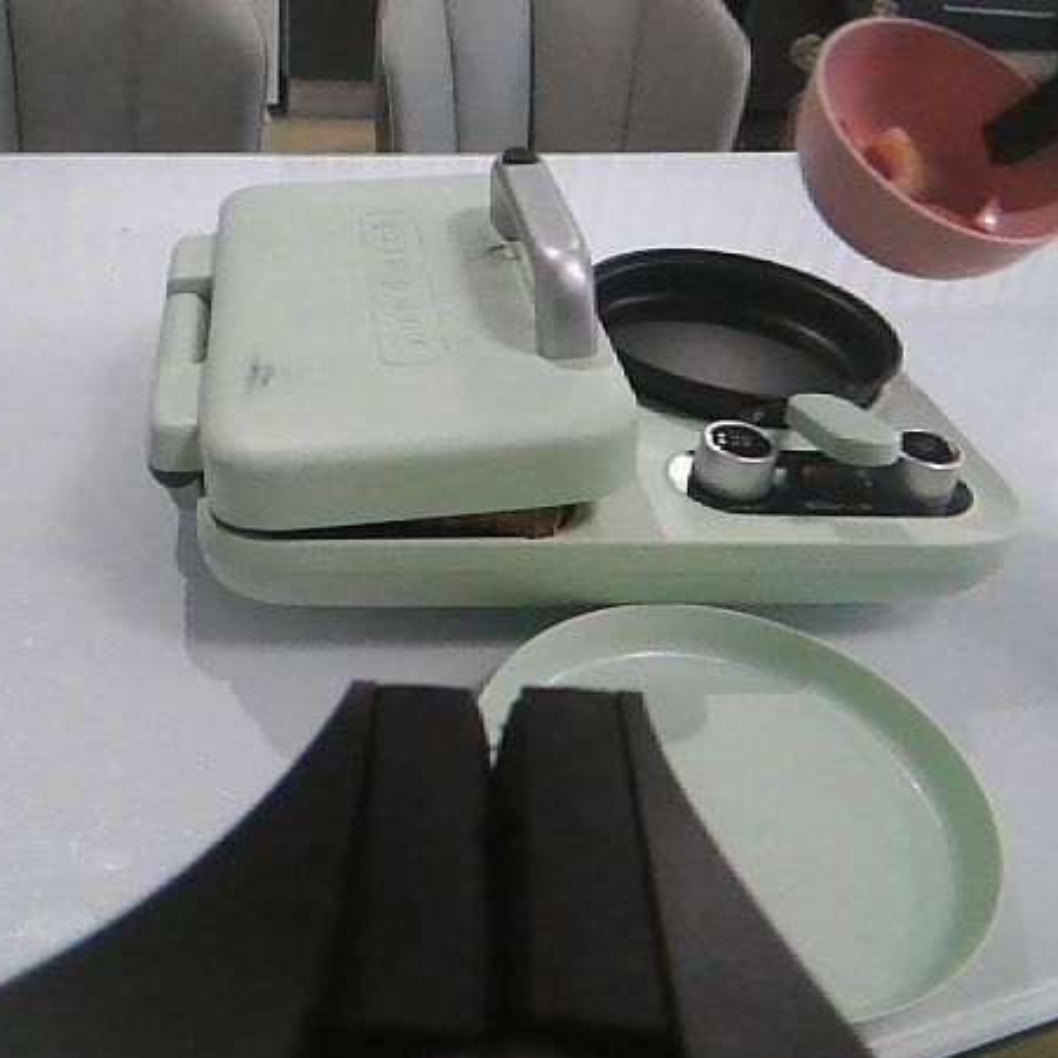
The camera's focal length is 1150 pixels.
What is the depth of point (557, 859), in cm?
8.6
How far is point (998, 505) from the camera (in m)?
0.495
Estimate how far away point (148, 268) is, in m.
0.724
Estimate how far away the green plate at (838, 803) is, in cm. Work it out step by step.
True size ≈ 17.5 cm
Opposite edges: (575, 618), (981, 941)
Size in pixels = √((981 - 575)² + (941 - 618)²) = 519 px
Distance from the camera = focal length × true size / size in pixels = 1150 × 17.5 / 519 = 38.8 cm
